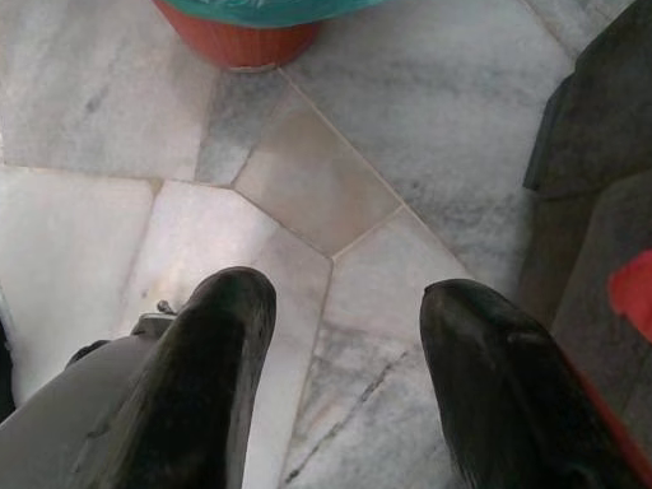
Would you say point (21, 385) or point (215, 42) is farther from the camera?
point (21, 385)
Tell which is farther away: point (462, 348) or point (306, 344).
point (306, 344)
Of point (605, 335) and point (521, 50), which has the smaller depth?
point (605, 335)
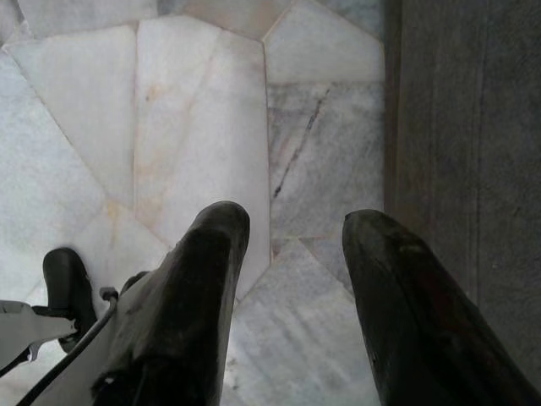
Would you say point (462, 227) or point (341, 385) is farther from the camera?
point (341, 385)
